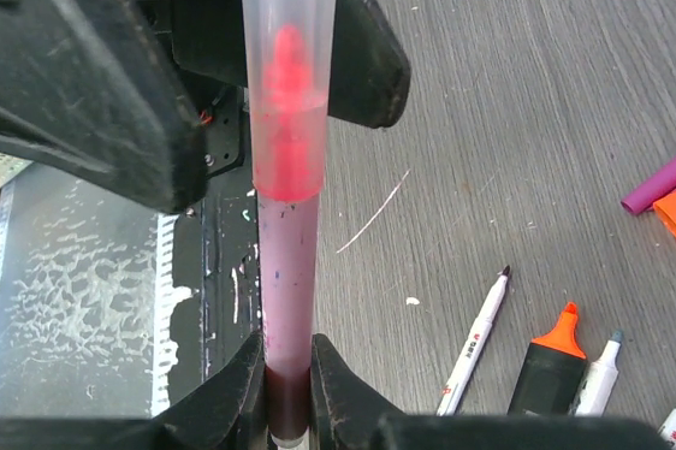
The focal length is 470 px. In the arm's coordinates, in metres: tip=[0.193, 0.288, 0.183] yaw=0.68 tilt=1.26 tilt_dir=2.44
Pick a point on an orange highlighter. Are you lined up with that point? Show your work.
Orange highlighter: pixel (555, 365)
Going straight down, the gripper lands at: (440, 394)
Offset right in the image ≈ 0.067 m
Offset up in the image ≈ 0.009 m
Image right, in the arm's axes = (cos(yaw), sin(yaw)) = (cos(0.68), sin(0.68)) = (0.778, 0.629)
Image up, in the arm's axes = (-sin(yaw), cos(yaw)) = (-0.629, 0.778)
Move = offset right × image right + offset up × image up = 0.067 × (0.778, 0.629) + 0.009 × (-0.629, 0.778) = (0.046, 0.049) m
Target = tip + move = (0.193, 0.288) + (0.046, 0.049) = (0.239, 0.337) m
Length of the move = √(0.046² + 0.049²) = 0.067 m
Lined up (within 0.02 m)? 0.067 ≥ 0.02, so no
